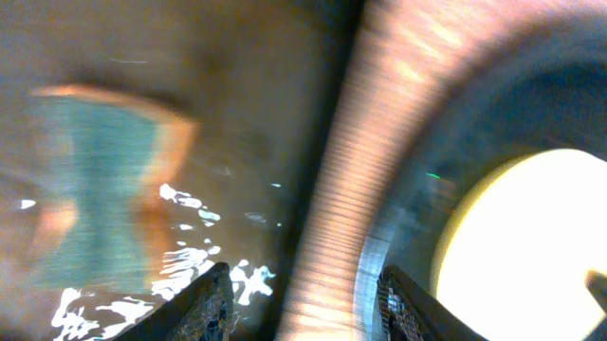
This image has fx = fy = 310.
Operator: Sideways adjustment for the yellow plate at (522, 247)? Use a full sentence.
Robot: To line the gripper up with the yellow plate at (522, 247), it needs to move 18.0cm right.
Operator: Along the tool's pointing axis, how far past the tip is the yellow plate at (522, 247)? Use a full sentence.
Robot: Along the tool axis, the yellow plate at (522, 247) sits beyond the tool tip by 12.9cm.
